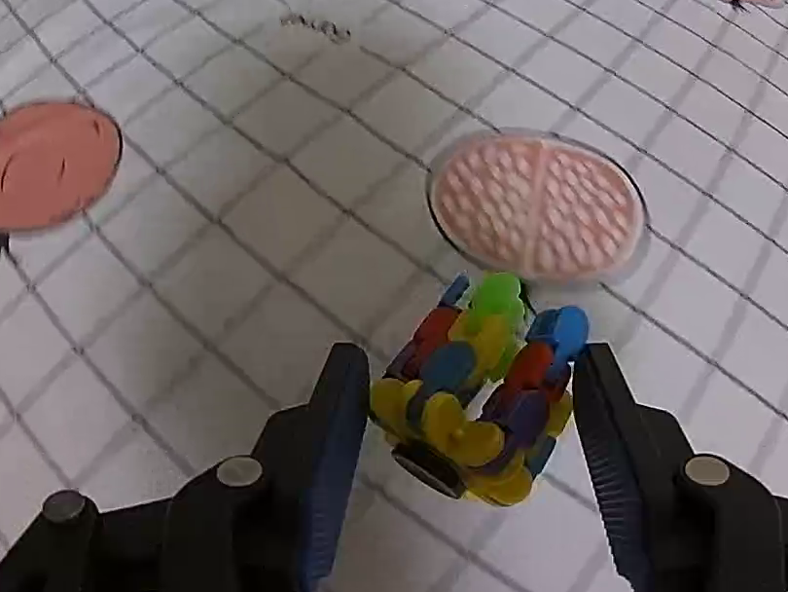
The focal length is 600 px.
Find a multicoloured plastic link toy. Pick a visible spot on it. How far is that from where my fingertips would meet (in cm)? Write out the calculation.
Where the fingertips would meet: at (464, 363), depth ≈ 13.1 cm
Multicoloured plastic link toy: at (492, 454), depth ≈ 10.0 cm
Ahead = object depth − fingertip depth = 10.0 − 13.1 = -3.1 cm
Right of the fingertips ≈ 0.5 cm
Down from the fingertips ≈ 0.9 cm
Straight-line distance = √(ahead² + right² + down²) = √((-3.1)² + 0.5² + 0.9²) = 3.3 cm
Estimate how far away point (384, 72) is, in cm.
21.6
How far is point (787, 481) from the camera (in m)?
0.15
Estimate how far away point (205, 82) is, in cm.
20.2
